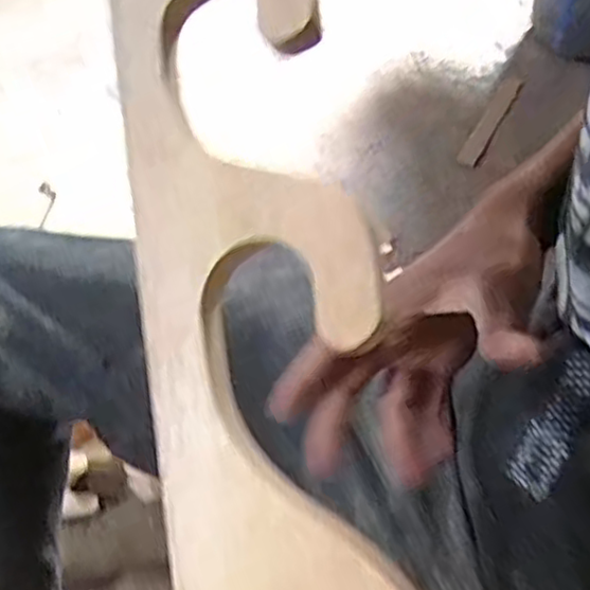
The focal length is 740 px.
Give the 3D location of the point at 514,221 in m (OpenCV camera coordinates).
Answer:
(0.105, -0.035, 0.357)

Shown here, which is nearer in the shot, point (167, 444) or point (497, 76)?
point (167, 444)

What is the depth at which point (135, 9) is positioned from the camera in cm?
26.9

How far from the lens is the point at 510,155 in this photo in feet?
4.26

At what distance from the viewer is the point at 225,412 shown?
9.05 inches

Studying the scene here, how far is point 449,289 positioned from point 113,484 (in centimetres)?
66.2

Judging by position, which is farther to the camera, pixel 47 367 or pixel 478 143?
pixel 478 143

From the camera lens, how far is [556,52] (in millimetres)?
1400

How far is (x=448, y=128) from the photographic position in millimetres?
1326

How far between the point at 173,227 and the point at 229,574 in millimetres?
109

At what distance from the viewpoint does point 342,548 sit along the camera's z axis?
0.21 metres

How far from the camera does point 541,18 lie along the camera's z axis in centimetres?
142.8

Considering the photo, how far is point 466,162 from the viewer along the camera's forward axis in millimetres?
1284

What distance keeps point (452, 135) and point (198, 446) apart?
1.17 metres

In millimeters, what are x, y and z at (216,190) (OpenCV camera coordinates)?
(-26, -34, 242)

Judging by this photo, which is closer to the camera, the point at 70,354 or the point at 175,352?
the point at 175,352

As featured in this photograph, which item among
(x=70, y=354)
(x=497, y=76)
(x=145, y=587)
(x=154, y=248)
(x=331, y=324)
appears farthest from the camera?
(x=497, y=76)

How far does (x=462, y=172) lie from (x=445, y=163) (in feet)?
0.11

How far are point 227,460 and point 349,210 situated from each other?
0.09m

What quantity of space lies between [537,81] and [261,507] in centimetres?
133.3

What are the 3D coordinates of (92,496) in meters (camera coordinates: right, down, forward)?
(-0.240, 0.239, 0.879)

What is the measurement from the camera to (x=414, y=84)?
1.46 meters

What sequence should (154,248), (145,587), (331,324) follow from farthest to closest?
(145,587) → (154,248) → (331,324)
